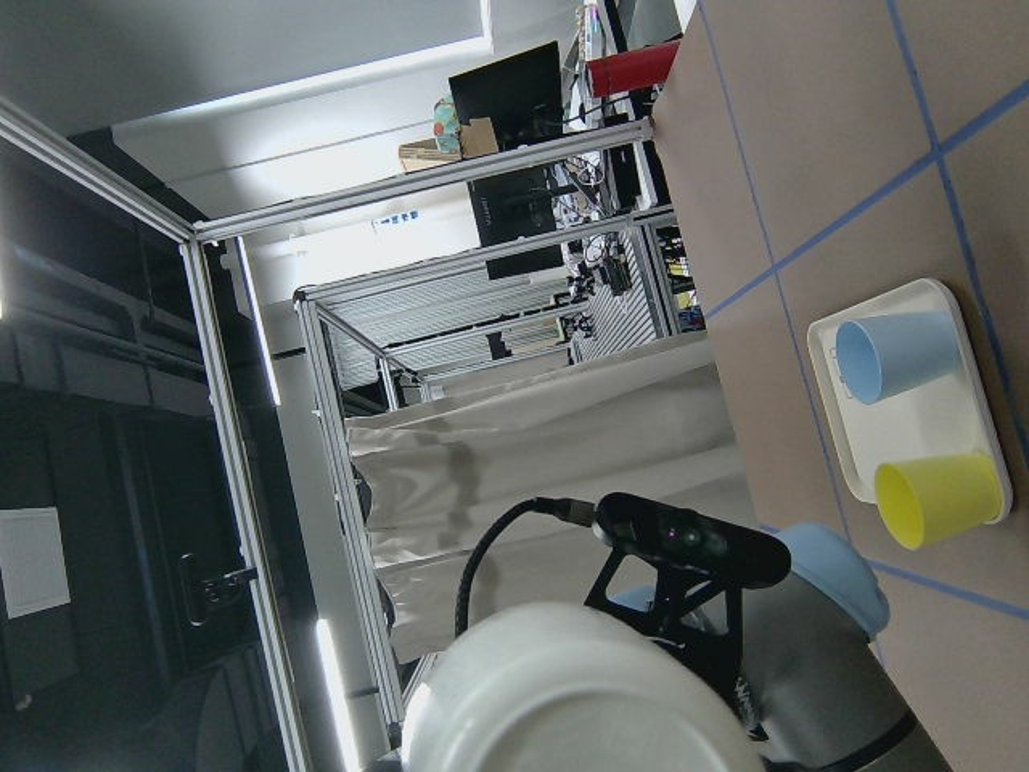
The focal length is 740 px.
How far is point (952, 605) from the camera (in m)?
0.760
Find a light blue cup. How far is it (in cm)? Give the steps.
Pixel: (894, 353)
Edges: (890, 316), (905, 390)
Span in pixels = √((905 − 890)² + (390 − 316)²) = 76 px
Real span ≈ 6.5 cm
Distance from the camera = focal length × real span / span in pixels = 740 × 6.5 / 76 = 63.3 cm
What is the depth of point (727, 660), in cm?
36.7
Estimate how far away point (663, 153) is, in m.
1.415
